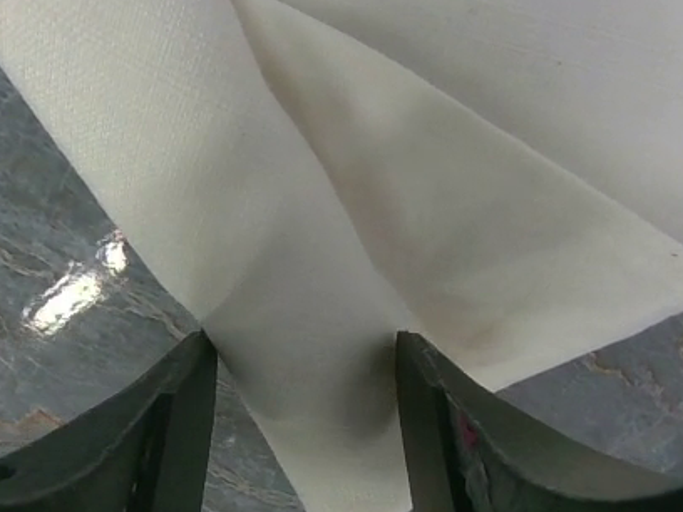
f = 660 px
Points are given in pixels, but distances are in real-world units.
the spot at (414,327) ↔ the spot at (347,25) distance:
7.3 cm
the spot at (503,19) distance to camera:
14.9 cm
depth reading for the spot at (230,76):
12.3 cm
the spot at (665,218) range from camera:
17.7 cm
